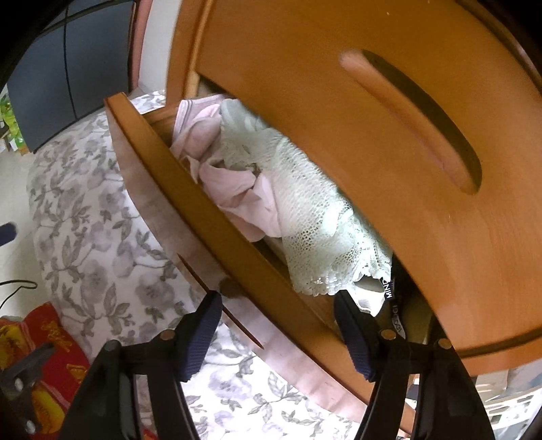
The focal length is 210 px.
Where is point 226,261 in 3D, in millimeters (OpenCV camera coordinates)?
(-23, 11, 99)

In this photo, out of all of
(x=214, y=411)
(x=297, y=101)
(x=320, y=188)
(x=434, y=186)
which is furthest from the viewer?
(x=214, y=411)

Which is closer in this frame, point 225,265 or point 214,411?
point 225,265

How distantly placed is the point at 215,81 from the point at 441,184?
0.19 meters

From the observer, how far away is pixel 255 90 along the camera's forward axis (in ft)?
0.41

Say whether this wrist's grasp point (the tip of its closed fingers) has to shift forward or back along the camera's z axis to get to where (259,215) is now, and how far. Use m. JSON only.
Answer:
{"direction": "forward", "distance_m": 0.024}

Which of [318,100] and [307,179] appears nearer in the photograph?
[318,100]

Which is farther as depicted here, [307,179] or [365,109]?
[307,179]

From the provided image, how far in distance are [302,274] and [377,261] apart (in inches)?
2.32

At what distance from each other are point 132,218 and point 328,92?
381 millimetres

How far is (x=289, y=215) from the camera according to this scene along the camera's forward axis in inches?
5.74

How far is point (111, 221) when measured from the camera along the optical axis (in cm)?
30.6

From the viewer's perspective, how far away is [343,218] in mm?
138

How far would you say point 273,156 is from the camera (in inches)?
5.63

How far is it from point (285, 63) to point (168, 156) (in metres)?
0.10

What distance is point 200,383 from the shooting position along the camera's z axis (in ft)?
0.86

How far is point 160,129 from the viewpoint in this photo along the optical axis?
176 mm

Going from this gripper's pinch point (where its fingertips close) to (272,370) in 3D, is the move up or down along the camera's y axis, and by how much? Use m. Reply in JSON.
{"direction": "down", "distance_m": 0.195}

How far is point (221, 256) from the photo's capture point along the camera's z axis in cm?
10.0

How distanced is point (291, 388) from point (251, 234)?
314mm

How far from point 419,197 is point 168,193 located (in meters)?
0.14

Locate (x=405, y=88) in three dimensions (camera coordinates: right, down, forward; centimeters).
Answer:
(6.5, -7.4, 6.7)

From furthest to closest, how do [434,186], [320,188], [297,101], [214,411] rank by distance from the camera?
[214,411]
[320,188]
[297,101]
[434,186]

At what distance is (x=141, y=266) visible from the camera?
30.3cm

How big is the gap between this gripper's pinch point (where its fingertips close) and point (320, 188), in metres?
0.08

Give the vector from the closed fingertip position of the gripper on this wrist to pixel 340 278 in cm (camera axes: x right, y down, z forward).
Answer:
(4.5, -0.8, 1.2)

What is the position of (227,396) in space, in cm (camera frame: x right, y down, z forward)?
(-7.9, 26.3, 26.6)
